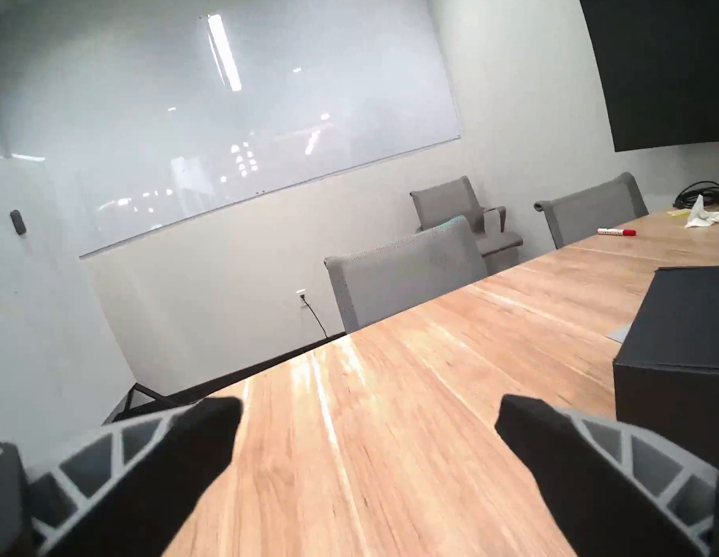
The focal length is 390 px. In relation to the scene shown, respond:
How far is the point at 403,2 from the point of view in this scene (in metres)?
2.562

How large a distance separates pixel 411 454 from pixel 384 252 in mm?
701

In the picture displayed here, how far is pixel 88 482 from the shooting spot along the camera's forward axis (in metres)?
0.067

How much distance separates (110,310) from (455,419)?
273.4 cm

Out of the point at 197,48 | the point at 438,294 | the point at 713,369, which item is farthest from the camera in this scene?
the point at 197,48

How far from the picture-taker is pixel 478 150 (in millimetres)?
2657

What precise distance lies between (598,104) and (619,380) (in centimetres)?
175.8

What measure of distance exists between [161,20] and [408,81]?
1.676 m

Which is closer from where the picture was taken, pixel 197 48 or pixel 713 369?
pixel 713 369

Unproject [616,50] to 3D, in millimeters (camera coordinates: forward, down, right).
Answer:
(1239, -832, 920)

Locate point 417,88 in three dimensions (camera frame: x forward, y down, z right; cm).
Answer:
(267.4, -133.2, 40.3)

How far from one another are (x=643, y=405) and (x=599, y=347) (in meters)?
0.339

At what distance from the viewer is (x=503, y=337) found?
0.708m

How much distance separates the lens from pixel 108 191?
242.1cm

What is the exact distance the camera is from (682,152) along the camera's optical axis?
1256 mm

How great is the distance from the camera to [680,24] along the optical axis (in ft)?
3.157

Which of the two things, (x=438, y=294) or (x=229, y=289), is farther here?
(x=229, y=289)

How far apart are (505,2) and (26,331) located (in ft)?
9.427

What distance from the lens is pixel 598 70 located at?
1355 millimetres

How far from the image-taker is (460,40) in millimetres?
2412

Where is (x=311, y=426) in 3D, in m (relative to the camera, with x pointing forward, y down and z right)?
(0.615, 0.239, -0.078)

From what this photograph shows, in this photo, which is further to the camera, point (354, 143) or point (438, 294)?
point (354, 143)

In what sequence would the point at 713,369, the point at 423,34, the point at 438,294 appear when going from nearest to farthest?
the point at 713,369
the point at 438,294
the point at 423,34
